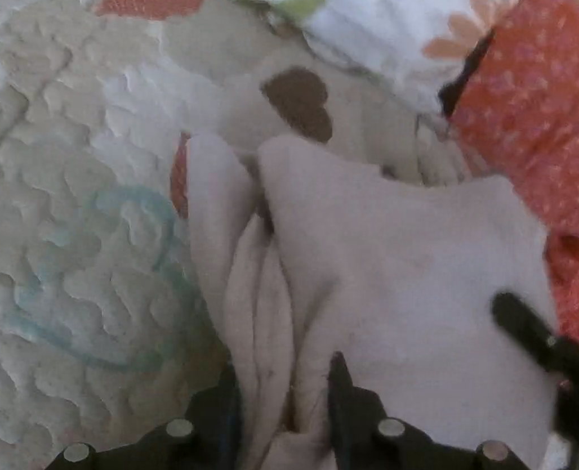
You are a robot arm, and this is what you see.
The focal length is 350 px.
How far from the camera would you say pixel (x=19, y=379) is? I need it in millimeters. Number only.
103
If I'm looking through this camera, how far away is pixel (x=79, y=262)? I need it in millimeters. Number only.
140
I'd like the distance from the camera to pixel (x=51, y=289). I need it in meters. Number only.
0.127
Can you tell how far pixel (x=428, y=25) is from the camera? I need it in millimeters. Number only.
290
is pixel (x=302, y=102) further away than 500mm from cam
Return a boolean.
False
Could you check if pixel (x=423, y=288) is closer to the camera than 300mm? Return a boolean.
True
